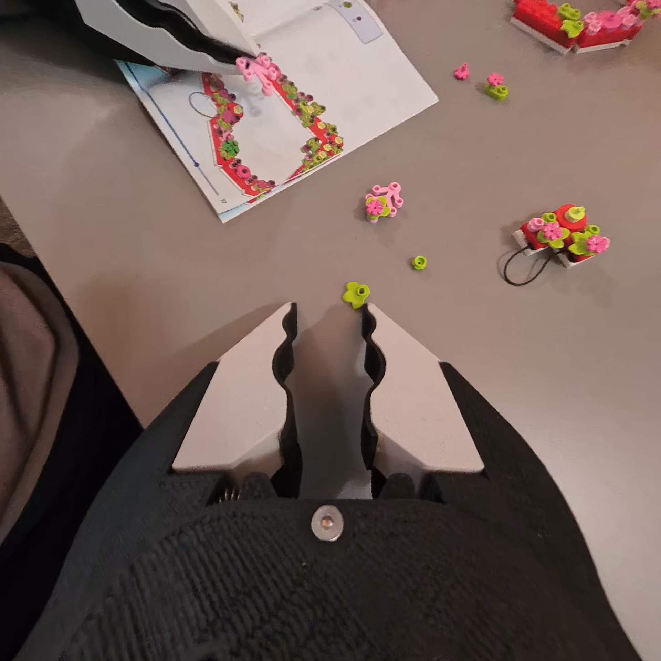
Which one is more in the foreground, the booklet at pixel (339, 89) or the flower at pixel (383, 202)? The flower.
If I'm looking through this camera, how far away is the lime stud at pixel (419, 263)? 161 mm.
Need the closer of the red arc assembly at pixel (572, 25) and the spot at (577, 216) to the camera. The spot at (577, 216).
Work out how far the spot at (307, 391) is from the camera's viewpoint. 146 mm.
What's the camera's distance to the spot at (523, 401)? 143 mm.
I need to know: is the spot at (627, 145) over 120 mm from the camera? Reply YES or NO. YES.
If I'm looking through this camera, how far away is the spot at (395, 535)? 49 mm.
